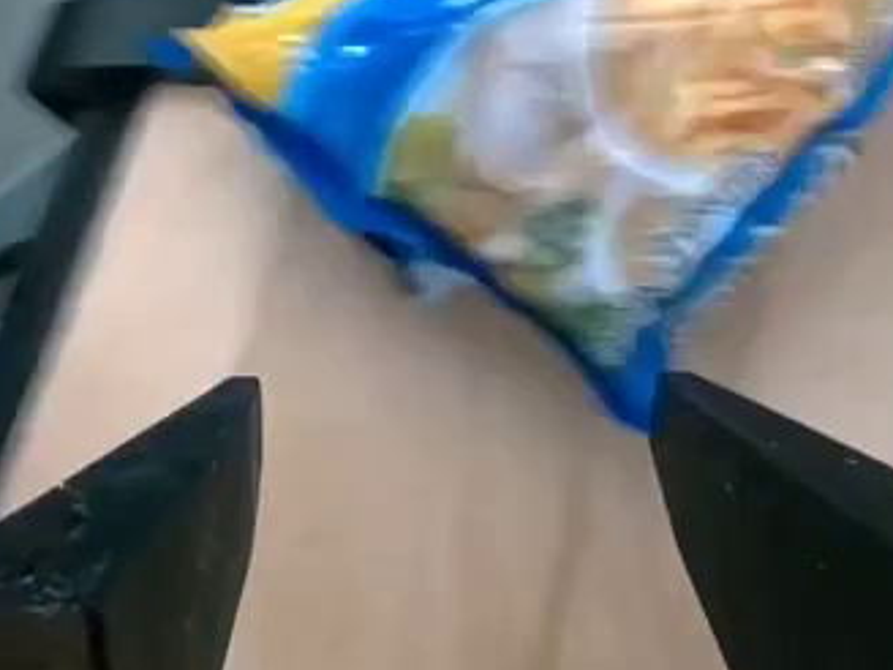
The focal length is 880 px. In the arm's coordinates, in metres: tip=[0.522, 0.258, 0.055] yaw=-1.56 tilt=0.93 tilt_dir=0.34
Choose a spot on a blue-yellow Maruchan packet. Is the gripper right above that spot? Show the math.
Blue-yellow Maruchan packet: pixel (567, 39)
Going straight down, the gripper lands at: (535, 489)
Offset right in the picture: about 0.020 m
Offset up in the picture: about 0.056 m
Picture right, in the arm's axes = (cos(yaw), sin(yaw)) = (cos(-1.56), sin(-1.56)) = (0.011, -1.000)
Picture up, in the arm's axes = (-sin(yaw), cos(yaw)) = (1.000, 0.011)
Move = offset right * picture right + offset up * picture up = 0.020 * (0.011, -1.000) + 0.056 * (1.000, 0.011) = (0.056, -0.019) m
Target = tip + move = (0.522, 0.258) + (0.056, -0.019) = (0.578, 0.239) m
Length of the move = sqrt(0.056^2 + (-0.019)^2) = 0.059 m
Lined up (within 0.02 m)? 0.059 >= 0.02, so no
